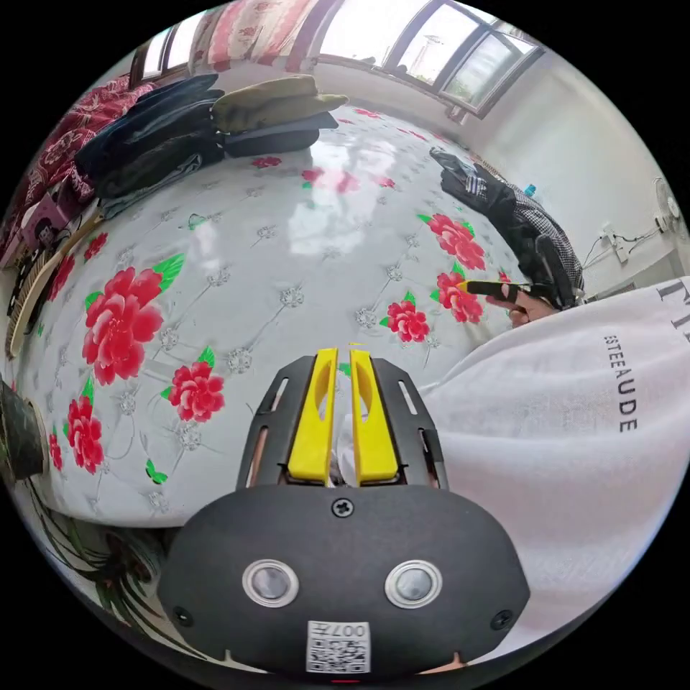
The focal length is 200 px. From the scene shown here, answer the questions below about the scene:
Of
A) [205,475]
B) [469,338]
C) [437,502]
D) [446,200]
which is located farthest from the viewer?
[446,200]

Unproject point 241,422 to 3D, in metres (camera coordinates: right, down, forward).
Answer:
(-0.141, 0.096, 0.239)

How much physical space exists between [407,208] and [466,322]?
0.37 meters

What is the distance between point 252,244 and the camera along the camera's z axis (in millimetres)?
319

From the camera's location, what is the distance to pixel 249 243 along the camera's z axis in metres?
0.32

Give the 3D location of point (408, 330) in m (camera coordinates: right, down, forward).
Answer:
(0.111, -0.036, 0.357)

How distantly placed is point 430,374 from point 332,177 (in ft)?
1.86

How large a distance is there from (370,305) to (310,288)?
0.353 ft

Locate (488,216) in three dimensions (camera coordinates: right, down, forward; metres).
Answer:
(0.657, -0.619, 0.680)

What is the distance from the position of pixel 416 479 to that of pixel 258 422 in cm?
6.5

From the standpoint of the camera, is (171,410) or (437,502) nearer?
(437,502)

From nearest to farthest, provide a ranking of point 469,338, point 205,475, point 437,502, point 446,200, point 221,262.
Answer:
point 437,502
point 205,475
point 221,262
point 469,338
point 446,200

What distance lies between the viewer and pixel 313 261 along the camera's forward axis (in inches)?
13.54

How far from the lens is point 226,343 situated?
0.866 feet

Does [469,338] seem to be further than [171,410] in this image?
Yes

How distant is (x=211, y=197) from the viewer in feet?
1.06

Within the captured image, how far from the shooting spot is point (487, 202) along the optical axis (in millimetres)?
635

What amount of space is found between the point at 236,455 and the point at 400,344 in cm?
30.6

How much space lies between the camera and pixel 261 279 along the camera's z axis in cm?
30.6

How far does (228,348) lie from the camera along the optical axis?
264 millimetres

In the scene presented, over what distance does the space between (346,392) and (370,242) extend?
315 mm

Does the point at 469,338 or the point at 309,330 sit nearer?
the point at 309,330

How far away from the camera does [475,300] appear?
0.44 meters
